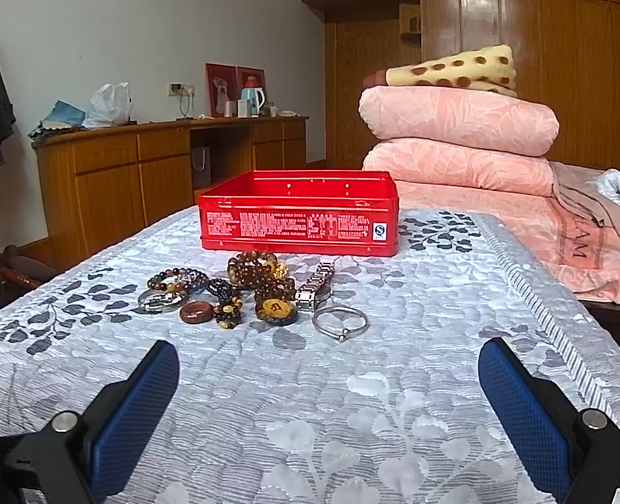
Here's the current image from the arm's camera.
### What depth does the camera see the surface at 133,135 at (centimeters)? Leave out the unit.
164.3

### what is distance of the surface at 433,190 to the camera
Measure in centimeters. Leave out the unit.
103.8

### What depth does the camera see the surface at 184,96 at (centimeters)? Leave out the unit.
241.2

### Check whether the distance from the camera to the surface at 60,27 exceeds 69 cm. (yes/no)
Yes.

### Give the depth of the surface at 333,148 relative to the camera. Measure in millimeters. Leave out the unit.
4398

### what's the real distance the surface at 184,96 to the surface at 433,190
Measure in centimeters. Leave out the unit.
209.1

